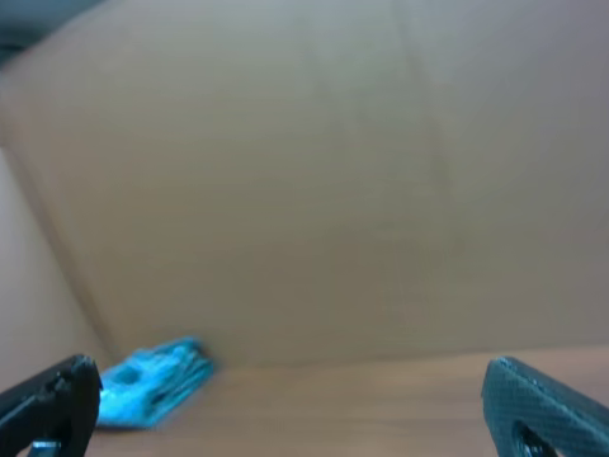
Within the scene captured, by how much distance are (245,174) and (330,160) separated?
6.24 inches

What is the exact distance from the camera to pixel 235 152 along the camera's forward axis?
0.707m

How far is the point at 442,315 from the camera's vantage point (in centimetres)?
63.6

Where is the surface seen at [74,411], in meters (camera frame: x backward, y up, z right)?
(-0.083, -0.038, -0.047)

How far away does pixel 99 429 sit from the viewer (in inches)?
30.76

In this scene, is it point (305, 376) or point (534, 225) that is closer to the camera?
point (534, 225)

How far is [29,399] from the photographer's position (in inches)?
2.73

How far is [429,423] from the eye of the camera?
50.5cm

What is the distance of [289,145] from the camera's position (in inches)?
26.09

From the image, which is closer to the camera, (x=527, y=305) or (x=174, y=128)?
(x=527, y=305)

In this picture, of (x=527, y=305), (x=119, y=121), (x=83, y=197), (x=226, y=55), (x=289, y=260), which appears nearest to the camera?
(x=527, y=305)

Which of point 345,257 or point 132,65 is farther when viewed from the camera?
point 132,65

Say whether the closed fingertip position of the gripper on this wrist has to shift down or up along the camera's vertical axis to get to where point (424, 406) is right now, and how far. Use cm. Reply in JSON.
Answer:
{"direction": "down", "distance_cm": 19.8}

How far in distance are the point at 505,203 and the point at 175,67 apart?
0.571 meters

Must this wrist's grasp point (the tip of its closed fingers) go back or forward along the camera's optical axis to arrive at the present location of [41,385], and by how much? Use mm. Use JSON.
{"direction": "back", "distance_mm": 22}

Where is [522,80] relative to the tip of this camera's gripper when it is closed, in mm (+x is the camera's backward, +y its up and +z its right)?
(-417, 217, 271)

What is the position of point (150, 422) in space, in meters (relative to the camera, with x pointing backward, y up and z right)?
(-0.715, -0.342, -0.272)

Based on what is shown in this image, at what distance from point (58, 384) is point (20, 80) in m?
1.049

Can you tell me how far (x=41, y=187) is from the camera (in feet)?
3.140

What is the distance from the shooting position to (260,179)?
70.3cm

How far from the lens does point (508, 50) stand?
20.00 inches

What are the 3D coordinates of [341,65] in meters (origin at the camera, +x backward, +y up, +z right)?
(-0.593, 0.235, 0.054)

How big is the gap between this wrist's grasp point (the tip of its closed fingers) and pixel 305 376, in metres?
0.683

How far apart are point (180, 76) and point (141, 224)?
0.320 m

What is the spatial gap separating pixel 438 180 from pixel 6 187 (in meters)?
0.953

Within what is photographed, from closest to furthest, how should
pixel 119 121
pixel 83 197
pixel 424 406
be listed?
1. pixel 424 406
2. pixel 119 121
3. pixel 83 197

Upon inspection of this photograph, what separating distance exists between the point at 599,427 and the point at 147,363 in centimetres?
88.2
